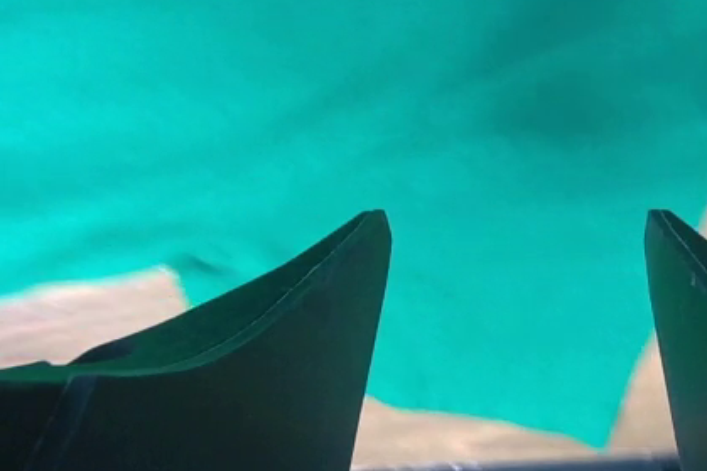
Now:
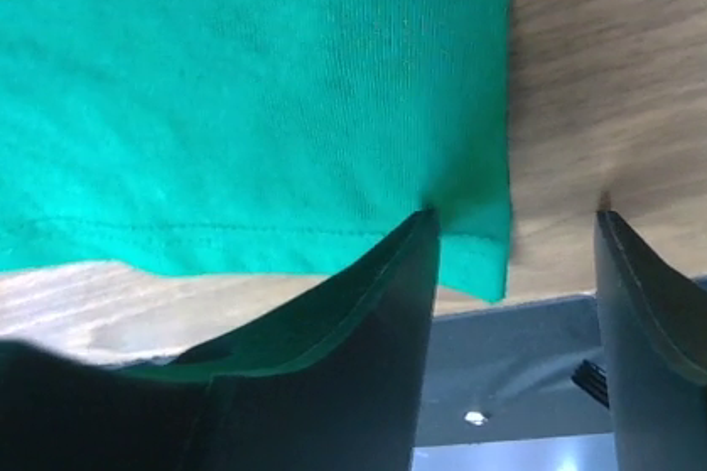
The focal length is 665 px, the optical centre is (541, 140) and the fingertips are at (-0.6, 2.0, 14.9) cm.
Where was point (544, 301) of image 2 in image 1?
[619, 457]
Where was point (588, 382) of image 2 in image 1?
out of view
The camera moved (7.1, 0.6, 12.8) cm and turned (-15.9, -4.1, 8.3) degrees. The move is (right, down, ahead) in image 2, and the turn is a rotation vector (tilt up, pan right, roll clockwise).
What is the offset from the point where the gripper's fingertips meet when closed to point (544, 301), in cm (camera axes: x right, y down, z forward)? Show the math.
Match in image 1: (619, 457)
Lens distortion: small
Without the rotation = (619, 457) rotated by (15.9, 4.1, -8.3) degrees = (689, 239)
Disparity in x = 689 - 544 = 145 px
Pixels from centre = 689 - 541 = 148 px
Depth = (focal length × move right - pixels from centre × move ahead) / disparity = (665 × 7.1 - 148 × 12.8) / 145 = (4721.5 - 1894.4) / 145 = 2827.1 / 145 = 19.5 cm
Right of the camera = (x - centre x) × depth / focal length = (544 - 541) × 19.5 / 665 = 0.1 cm
Down from the camera = (y - centre y) × depth / focal length = (301 - 140) × 19.5 / 665 = 4.7 cm
Offset = (right, down, depth) - fingertips = (0.1, 4.7, 19.5) - (-0.6, 2.0, 14.9) = (0.7, 2.7, 4.6) cm
Between the fingers? no
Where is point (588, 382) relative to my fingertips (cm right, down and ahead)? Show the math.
Match in image 1: out of view, so can't triangulate
Estimated depth ≈ 19.6 cm
Right of the camera = (x - centre x) × depth / focal length = (588 - 541) × 19.6 / 665 = 1.4 cm
Down from the camera = (y - centre y) × depth / focal length = (382 - 140) × 19.6 / 665 = 7.1 cm
Offset = (right, down, depth) - fingertips = (1.4, 7.1, 19.6) - (-0.6, 2.0, 14.9) = (2.0, 5.1, 4.7) cm
Between the fingers? no
